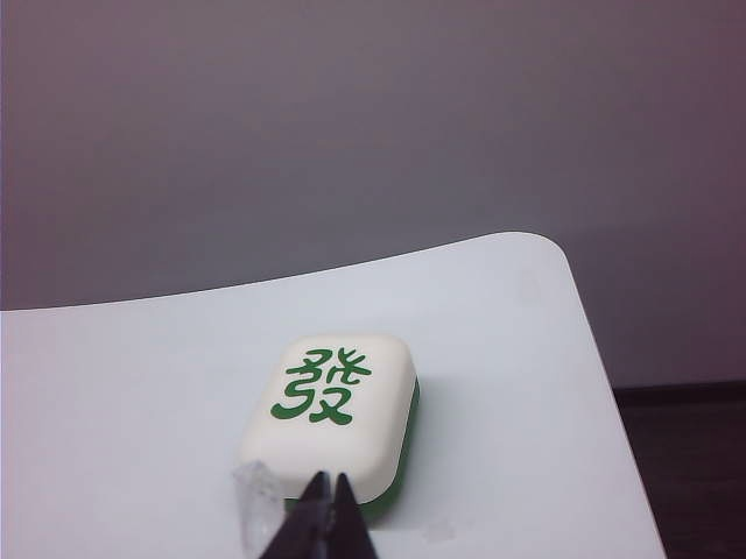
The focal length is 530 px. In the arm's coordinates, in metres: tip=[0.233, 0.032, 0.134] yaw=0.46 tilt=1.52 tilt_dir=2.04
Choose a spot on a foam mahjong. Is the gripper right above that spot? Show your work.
Foam mahjong: pixel (332, 423)
Going straight down, the gripper lands: below the picture
Gap right in the picture ≈ -0.047 m
Gap up in the picture ≈ 0.127 m
Picture right, in the arm's axes = (cos(yaw), sin(yaw)) = (cos(0.46), sin(0.46)) = (0.896, 0.444)
Picture up, in the arm's axes = (-sin(yaw), cos(yaw)) = (-0.444, 0.896)
Move = gap right * picture right + gap up * picture up = -0.047 * (0.896, 0.444) + 0.127 * (-0.444, 0.896) = (-0.099, 0.093) m
New position = tip + move = (0.233, 0.032) + (-0.099, 0.093) = (0.134, 0.125) m
Length of the move = sqrt((-0.099)^2 + 0.093^2) = 0.136 m
Lined up (within 0.02 m)? 0.136 >= 0.02, so no
